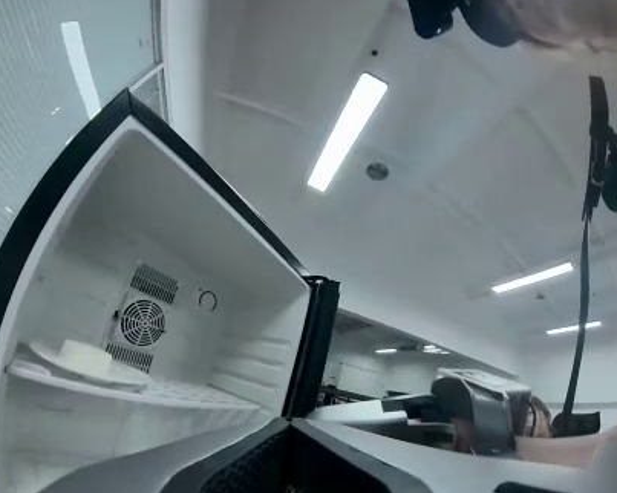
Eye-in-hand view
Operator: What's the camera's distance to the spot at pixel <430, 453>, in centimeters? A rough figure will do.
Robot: 6 cm
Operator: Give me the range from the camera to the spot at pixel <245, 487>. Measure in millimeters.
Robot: 53 mm
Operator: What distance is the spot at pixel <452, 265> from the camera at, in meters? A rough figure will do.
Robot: 3.87 m
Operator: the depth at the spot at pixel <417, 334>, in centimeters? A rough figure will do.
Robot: 360 cm
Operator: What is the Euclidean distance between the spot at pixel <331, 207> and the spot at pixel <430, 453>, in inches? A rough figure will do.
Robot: 136 in
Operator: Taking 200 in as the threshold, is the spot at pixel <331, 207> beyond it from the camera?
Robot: no
